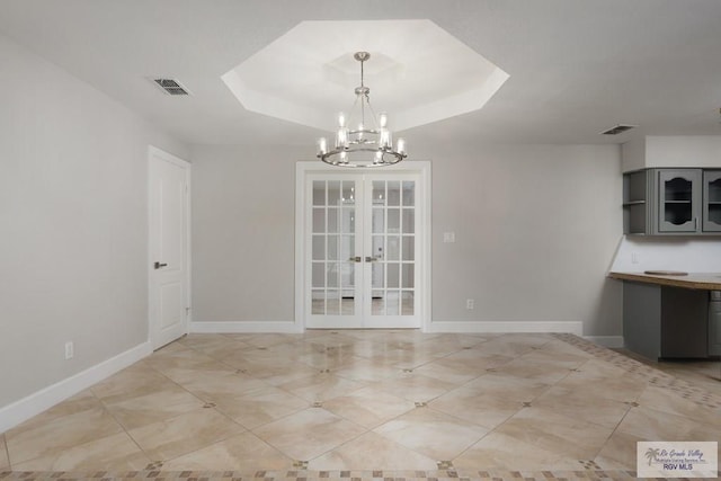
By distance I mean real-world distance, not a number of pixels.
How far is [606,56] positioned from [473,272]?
9.81ft

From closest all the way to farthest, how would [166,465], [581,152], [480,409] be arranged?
[166,465] < [480,409] < [581,152]

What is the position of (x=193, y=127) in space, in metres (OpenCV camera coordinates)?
(-1.85, -1.25, 4.36)

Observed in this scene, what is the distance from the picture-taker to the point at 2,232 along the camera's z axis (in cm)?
250

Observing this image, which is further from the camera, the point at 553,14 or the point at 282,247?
the point at 282,247

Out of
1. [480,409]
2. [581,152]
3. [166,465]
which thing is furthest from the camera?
[581,152]

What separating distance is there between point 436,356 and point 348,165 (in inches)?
85.4

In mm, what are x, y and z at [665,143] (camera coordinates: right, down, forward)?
(3659, -1163, 4719)

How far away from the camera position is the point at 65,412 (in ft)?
9.07

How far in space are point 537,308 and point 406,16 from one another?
4.20 meters

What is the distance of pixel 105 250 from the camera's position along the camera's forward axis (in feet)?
11.4

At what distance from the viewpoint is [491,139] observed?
16.0 ft

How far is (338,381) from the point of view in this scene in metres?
3.38

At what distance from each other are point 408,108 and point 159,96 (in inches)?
98.6

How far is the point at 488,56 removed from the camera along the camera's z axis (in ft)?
8.93

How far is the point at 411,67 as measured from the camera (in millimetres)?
3385

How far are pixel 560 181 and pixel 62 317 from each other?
5.49 m

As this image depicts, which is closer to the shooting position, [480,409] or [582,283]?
[480,409]

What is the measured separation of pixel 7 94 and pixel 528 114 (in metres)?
4.21

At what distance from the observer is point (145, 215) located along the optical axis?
161 inches

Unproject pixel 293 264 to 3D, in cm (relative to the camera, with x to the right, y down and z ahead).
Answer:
(-87, 31, 513)

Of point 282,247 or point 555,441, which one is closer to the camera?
point 555,441

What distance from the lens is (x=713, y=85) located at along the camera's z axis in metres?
3.18
